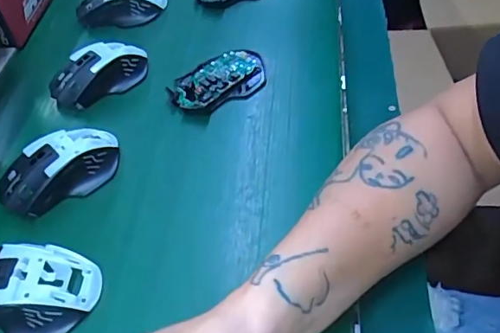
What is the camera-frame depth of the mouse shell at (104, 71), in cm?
53.7
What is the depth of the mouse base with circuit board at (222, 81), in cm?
52.5
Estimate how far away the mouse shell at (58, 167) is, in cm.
44.7
